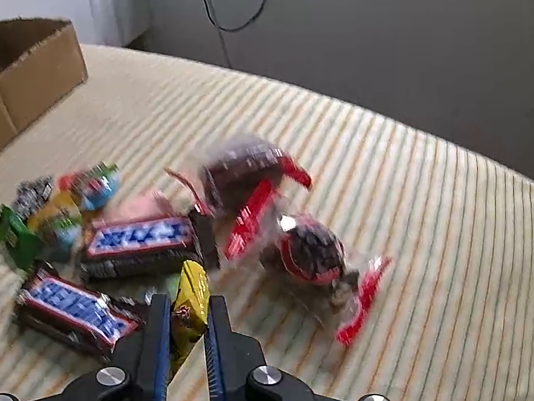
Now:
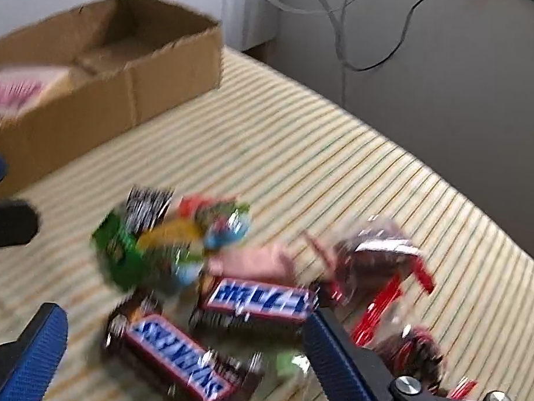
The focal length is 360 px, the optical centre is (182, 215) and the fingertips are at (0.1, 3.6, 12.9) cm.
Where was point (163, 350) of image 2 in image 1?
[60, 305]
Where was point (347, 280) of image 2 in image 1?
[213, 197]
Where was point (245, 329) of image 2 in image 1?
[132, 266]
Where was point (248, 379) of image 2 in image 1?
[146, 311]
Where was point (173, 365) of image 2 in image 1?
[70, 315]
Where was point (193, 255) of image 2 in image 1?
[73, 218]
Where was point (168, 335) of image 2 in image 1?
[60, 290]
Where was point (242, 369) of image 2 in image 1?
[138, 304]
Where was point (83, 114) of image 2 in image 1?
out of view
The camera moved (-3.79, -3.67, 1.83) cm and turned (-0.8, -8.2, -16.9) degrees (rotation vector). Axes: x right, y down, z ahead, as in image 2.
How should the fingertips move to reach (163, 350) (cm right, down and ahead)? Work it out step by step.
Match in image 1: (60, 305)
Lens distortion: small
With the camera's turn undone = (60, 305) rotated by (0.8, 8.2, 16.9) degrees = (96, 266)
Parallax in y = 266 − 350 = -84 px
Pixels from centre = 266 − 215 = 51 px
Depth = (focal length × move down − pixels from centre × move ahead) / parallax = (360 × (-3.67) − 51 × 1.83) / (-84) = (-1321.2 − 93.33) / (-84) = -1414.53 / (-84) = 16.8 cm
Right of the camera ≈ -0.9 cm
Down from the camera ≈ 6.6 cm
From the fingertips = (right, down, depth) − fingertips = (-0.9, 6.6, 16.8) − (0.1, 3.6, 12.9) = (-1.0, 3.0, 3.9) cm
Between the fingers? no
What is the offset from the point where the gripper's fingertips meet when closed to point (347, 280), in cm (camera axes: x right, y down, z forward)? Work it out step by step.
Match in image 1: (213, 197)
Lens distortion: too large to triangulate
Depth by eye ≈ 16.6 cm
Right of the camera ≈ 8.3 cm
Down from the camera ≈ 3.3 cm
From the fingertips = (right, down, depth) − fingertips = (8.3, 3.3, 16.6) − (0.1, 3.6, 12.9) = (8.2, -0.3, 3.7) cm
Between the fingers? no
